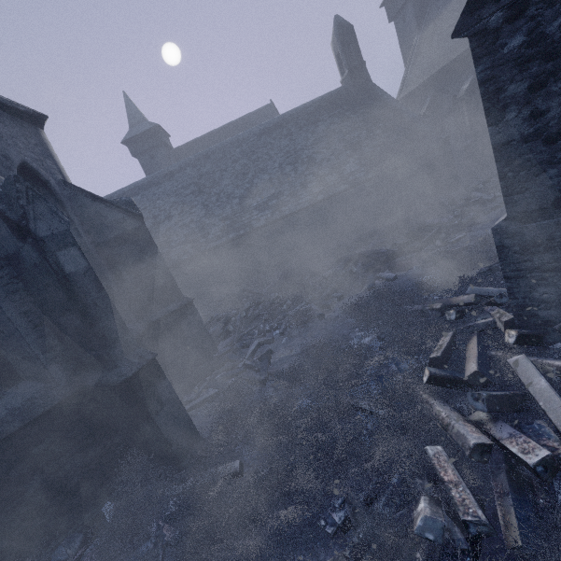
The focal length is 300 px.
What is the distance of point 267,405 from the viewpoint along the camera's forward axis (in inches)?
228

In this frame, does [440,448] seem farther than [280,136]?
No

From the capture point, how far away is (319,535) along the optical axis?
137 inches

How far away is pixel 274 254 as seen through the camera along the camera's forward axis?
1769 cm

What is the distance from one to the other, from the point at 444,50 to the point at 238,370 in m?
24.6

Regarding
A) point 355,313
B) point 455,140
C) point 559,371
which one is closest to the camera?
point 559,371

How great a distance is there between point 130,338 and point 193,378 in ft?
12.3

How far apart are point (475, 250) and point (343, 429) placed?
6.97 metres

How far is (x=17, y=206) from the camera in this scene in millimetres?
4079

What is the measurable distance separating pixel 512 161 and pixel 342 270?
7337mm

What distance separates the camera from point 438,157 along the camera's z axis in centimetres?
1677

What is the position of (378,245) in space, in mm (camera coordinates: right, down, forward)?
(4253, -1491, 13105)

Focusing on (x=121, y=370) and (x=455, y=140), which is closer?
(x=121, y=370)

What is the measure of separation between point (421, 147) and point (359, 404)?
16062 millimetres

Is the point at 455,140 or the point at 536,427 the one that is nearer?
the point at 536,427

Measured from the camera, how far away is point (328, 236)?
1770 cm

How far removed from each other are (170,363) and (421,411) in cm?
624

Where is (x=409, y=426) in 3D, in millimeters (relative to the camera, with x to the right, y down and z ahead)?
(1736, 1968, 4022)

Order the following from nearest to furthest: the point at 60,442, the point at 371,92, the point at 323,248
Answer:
the point at 60,442 → the point at 323,248 → the point at 371,92

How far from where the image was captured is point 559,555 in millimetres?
2506

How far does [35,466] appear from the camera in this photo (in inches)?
175

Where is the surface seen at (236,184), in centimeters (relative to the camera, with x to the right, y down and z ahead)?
(-283, -616, 1927)

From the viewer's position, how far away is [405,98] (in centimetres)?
2560
